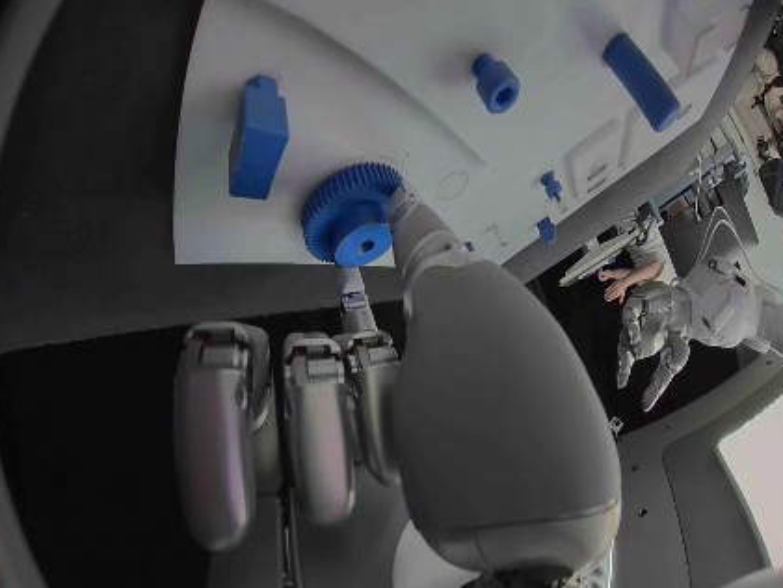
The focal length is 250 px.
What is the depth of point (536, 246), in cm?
39.9
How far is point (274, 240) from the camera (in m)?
0.132
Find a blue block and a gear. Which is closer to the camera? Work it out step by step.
Blue block: at (257, 136), depth ≈ 5.2 cm
Gear: at (348, 211), depth ≈ 11.7 cm
Compare the depths: 5.2 < 11.7
Closer: blue block
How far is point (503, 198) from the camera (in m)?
0.198
